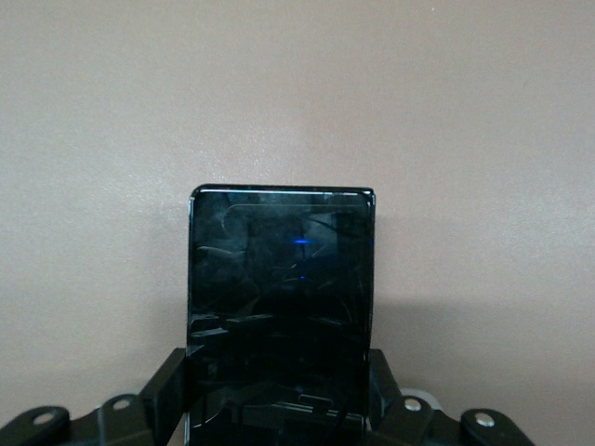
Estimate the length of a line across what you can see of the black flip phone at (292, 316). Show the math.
Actual size ~ 6.9 cm
Opposite edges: (188, 315), (371, 317)
Apparent size = sqrt((371 - 188)**2 + (317 - 315)**2) = 183 px
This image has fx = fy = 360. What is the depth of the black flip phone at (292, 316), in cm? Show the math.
Distance from the camera = focal length * actual size / apparent size = 360 * 6.9 / 183 = 13.6 cm
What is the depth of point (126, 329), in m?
0.165
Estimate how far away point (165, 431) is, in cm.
12.7
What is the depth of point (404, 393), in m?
0.120
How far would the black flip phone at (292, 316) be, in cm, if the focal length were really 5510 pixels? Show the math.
Distance from the camera = focal length * actual size / apparent size = 5510 * 6.9 / 183 = 207.8 cm
